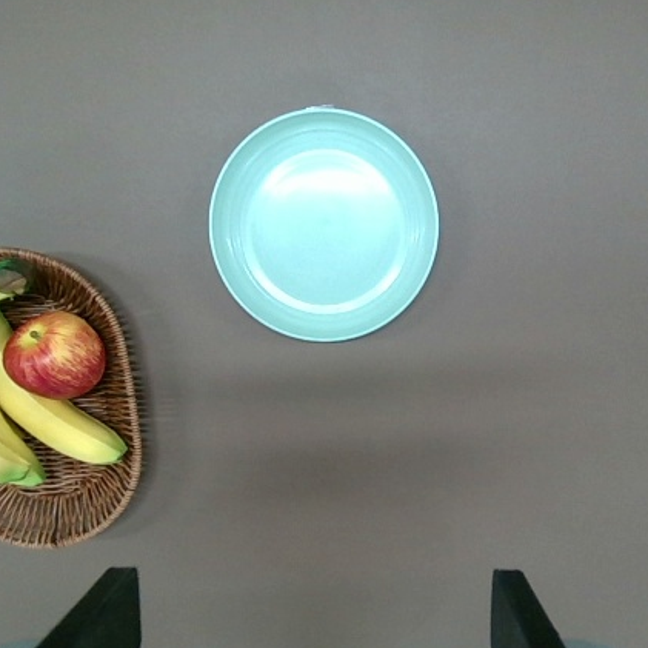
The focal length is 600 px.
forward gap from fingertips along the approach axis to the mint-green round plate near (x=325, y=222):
38.0cm
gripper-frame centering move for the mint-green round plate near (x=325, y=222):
1.7cm to the left, then 14.8cm up
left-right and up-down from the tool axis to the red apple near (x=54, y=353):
23.5cm to the left, then 3.7cm up
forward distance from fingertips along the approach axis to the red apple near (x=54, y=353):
32.2cm
